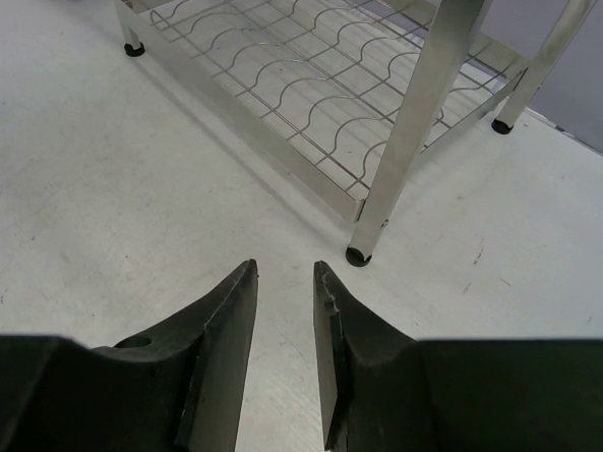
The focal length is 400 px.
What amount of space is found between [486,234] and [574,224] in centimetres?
9.9

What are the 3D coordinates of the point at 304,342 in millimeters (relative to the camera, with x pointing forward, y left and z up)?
(317, -2, -93)

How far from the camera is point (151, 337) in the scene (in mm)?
78

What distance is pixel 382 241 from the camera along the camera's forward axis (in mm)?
373

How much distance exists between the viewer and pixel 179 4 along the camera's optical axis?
0.546 metres

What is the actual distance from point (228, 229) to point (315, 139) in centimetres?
14.4

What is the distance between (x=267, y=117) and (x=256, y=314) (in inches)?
8.99

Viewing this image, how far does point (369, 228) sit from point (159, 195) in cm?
20.3

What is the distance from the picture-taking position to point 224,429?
8.6 centimetres

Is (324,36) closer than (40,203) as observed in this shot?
No

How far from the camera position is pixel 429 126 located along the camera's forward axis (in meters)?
0.225

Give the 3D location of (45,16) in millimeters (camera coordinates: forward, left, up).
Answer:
(520, 338, 276)

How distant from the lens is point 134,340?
76 mm

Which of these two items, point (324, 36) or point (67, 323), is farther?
point (324, 36)

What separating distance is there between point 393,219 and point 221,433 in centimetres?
32.6

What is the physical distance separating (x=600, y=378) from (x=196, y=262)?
0.337m

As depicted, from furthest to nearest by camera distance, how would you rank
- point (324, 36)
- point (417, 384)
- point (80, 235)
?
point (324, 36)
point (80, 235)
point (417, 384)

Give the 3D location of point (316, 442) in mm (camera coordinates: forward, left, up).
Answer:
(279, -11, -153)

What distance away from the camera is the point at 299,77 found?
48.6cm

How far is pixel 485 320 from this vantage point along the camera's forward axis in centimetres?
33.9

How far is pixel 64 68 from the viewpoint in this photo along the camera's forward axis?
46.8 cm

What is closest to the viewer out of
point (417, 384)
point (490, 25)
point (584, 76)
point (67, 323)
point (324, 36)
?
point (417, 384)

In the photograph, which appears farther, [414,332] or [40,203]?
[40,203]
